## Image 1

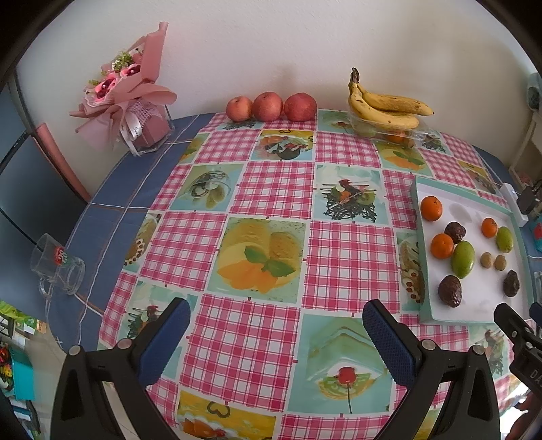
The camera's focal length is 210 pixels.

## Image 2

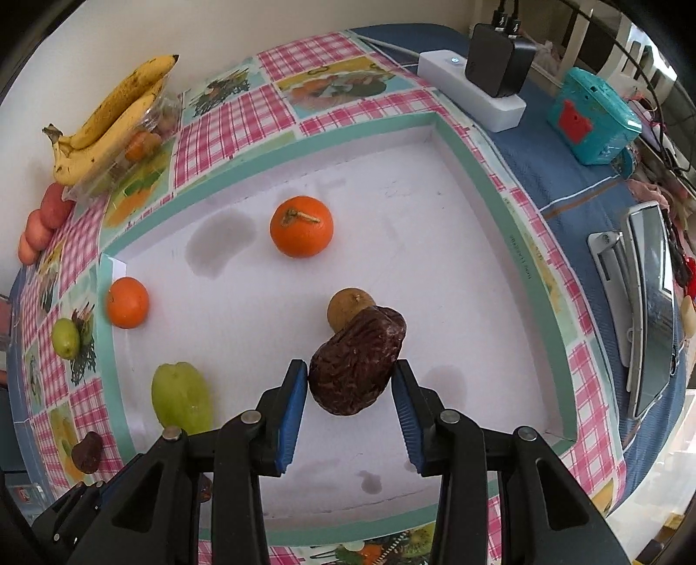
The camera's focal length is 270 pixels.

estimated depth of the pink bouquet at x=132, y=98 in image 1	29.0cm
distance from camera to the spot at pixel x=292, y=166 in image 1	35.1cm
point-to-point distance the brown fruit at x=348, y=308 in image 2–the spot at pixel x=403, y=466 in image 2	9.6cm
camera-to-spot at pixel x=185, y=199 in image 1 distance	34.3cm
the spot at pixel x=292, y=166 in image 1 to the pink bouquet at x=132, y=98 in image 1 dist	38.1cm
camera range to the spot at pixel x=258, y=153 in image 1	38.0cm
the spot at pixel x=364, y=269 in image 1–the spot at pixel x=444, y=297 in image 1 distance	11.9cm
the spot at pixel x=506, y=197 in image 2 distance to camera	16.1cm
